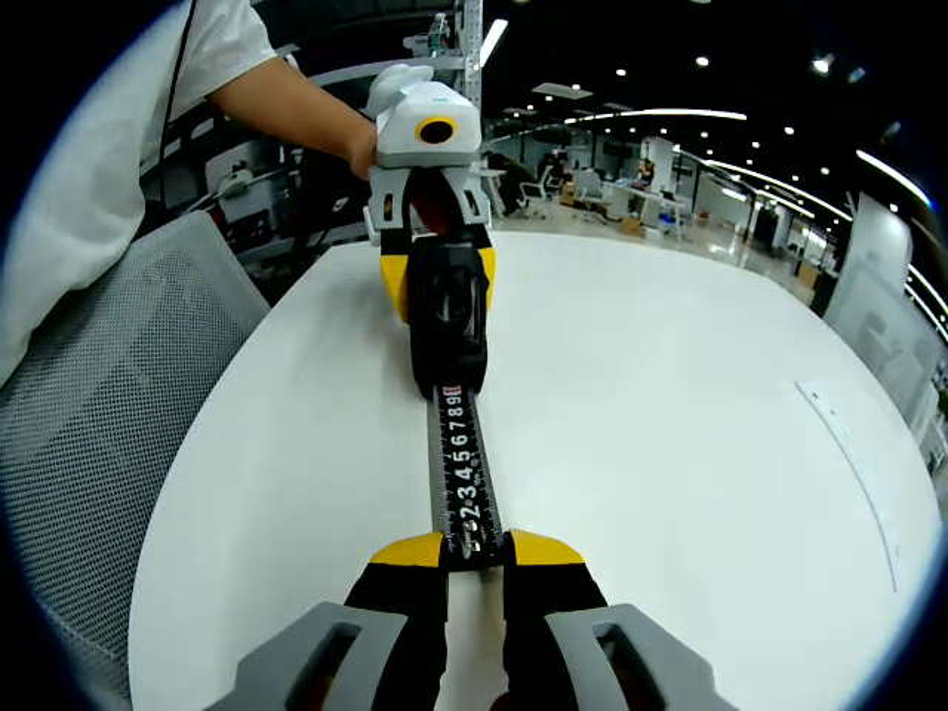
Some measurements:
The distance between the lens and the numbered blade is thirteen centimetres.
